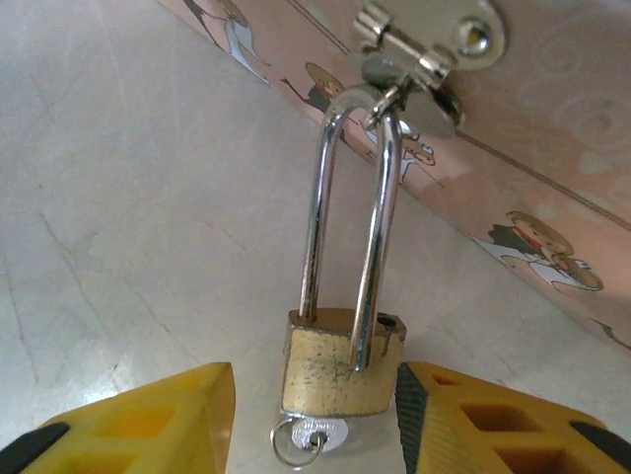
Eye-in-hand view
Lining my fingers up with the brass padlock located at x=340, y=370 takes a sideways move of 0.006 metres to the right.
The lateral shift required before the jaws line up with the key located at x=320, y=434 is 0.001 metres to the right.
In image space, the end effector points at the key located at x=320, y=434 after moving down.
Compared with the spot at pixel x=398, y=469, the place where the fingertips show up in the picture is higher.
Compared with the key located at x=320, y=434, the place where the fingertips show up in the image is higher.
